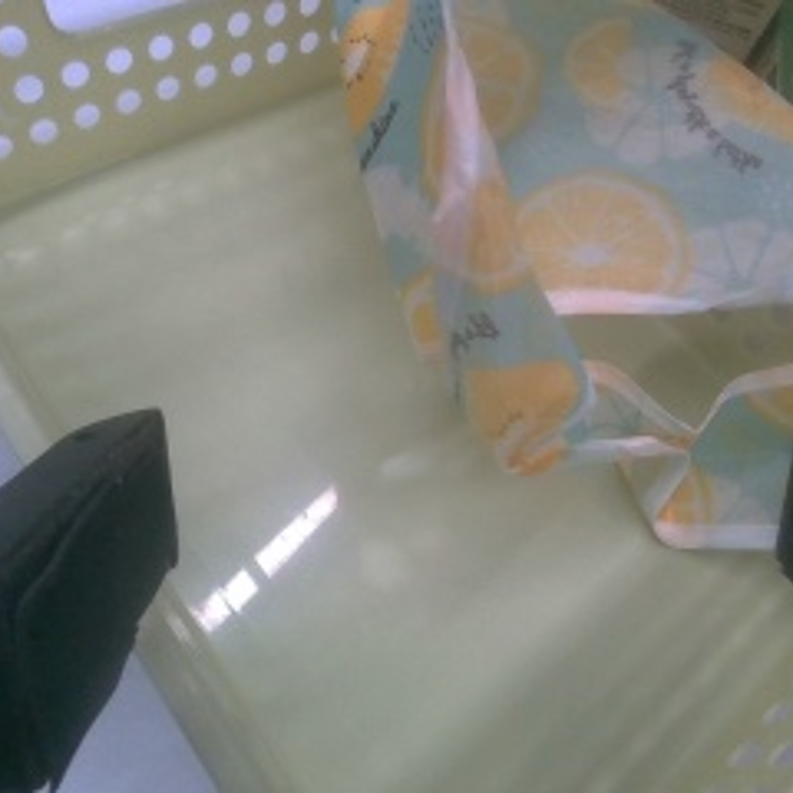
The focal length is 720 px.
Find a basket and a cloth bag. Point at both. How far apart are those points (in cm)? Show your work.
Basket: pixel (427, 622), depth ≈ 20.0 cm
Cloth bag: pixel (672, 279), depth ≈ 20.1 cm
Offset in the image plane ≈ 11.8 cm
Depth offset = 20.1 − 20.0 = 0.1 cm
Total distance = √(offset in the image plane² + depth offset²) = √(11.8² + 0.1²) = 11.8 cm
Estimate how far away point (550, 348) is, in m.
0.160
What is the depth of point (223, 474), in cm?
21.1
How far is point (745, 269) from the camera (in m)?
0.198
